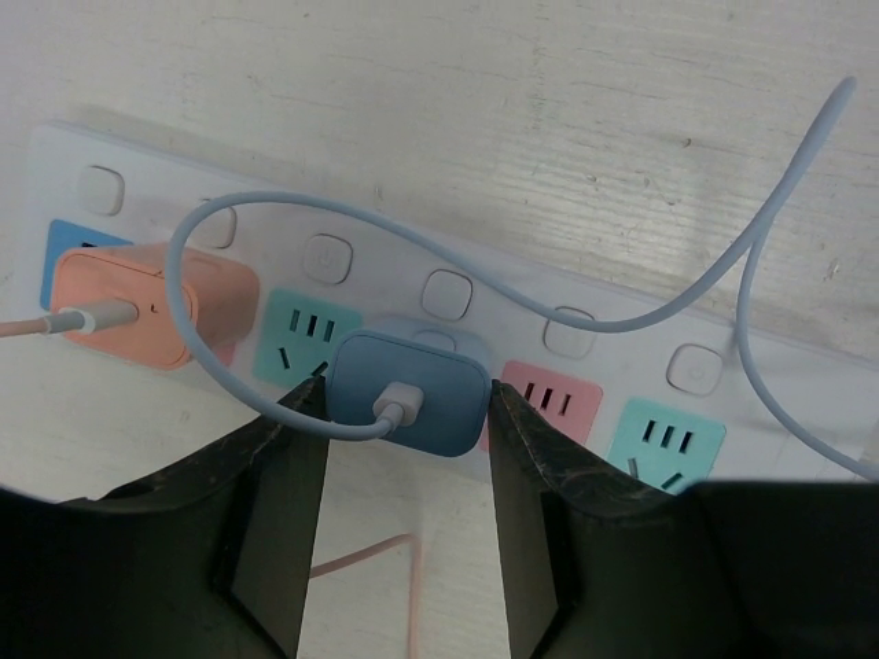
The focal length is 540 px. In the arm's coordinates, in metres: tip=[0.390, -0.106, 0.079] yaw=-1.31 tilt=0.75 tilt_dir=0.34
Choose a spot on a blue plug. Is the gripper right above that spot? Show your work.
Blue plug: at (426, 374)
Going straight down, the gripper lands at: (409, 395)
Offset right in the picture ≈ 0.006 m
Offset up in the picture ≈ 0.008 m
Picture right, in the arm's axes = (cos(yaw), sin(yaw)) = (cos(-1.31), sin(-1.31)) = (0.258, -0.966)
Picture up, in the arm's axes = (-sin(yaw), cos(yaw)) = (0.966, 0.258)
Move = offset right · picture right + offset up · picture up = 0.006 · (0.258, -0.966) + 0.008 · (0.966, 0.258) = (0.009, -0.004) m
Target = tip + move = (0.390, -0.106) + (0.009, -0.004) = (0.399, -0.110) m
Distance to move = √(0.009² + (-0.004)²) = 0.010 m
Lined up (within 0.02 m)? 0.010 < 0.02, so yes
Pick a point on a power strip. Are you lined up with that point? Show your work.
Power strip: at (507, 308)
Going straight down, the gripper lands at: (409, 395)
Offset right in the picture ≈ 0.028 m
Offset up in the picture ≈ 0.021 m
Picture right, in the arm's axes = (cos(yaw), sin(yaw)) = (cos(-1.31), sin(-1.31)) = (0.258, -0.966)
Picture up, in the arm's axes = (-sin(yaw), cos(yaw)) = (0.966, 0.258)
Move = offset right · picture right + offset up · picture up = 0.028 · (0.258, -0.966) + 0.021 · (0.966, 0.258) = (0.028, -0.022) m
Target = tip + move = (0.390, -0.106) + (0.028, -0.022) = (0.418, -0.128) m
Distance to move = √(0.028² + (-0.022)²) = 0.036 m
Lined up (within 0.02 m)? 0.036 ≥ 0.02, so no
